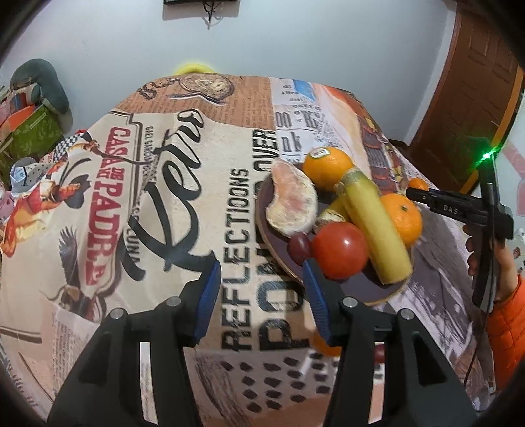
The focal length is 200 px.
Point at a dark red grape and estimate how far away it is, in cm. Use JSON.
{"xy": [299, 246], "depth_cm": 16.2}
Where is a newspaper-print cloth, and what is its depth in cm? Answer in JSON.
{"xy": [154, 193], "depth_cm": 18.9}
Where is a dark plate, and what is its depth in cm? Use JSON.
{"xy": [363, 286], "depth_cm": 16.0}
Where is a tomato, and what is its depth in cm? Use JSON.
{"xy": [340, 246], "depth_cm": 14.4}
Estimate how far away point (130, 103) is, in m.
0.29
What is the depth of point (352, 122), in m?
0.38
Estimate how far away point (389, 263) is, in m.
0.15
